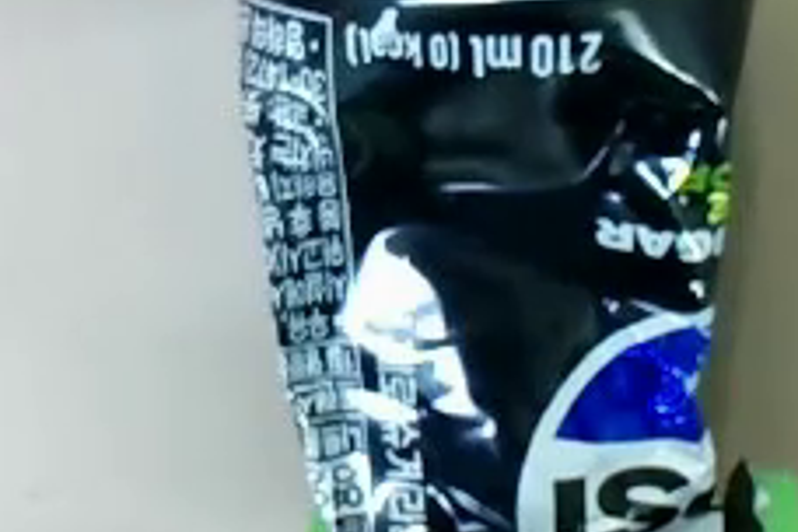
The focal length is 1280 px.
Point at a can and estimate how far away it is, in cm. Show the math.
Position in the image: (495, 309)
Endpoints: (281, 371), (708, 371)
Size in pixels = 708 - 281 = 427 px
Actual size ≈ 4.0 cm
Depth = focal length × actual size / size in pixels = 1280 × 4.0 / 427 = 12.0 cm
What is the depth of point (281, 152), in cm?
11.1
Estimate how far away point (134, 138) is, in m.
0.165
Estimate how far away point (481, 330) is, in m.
0.110
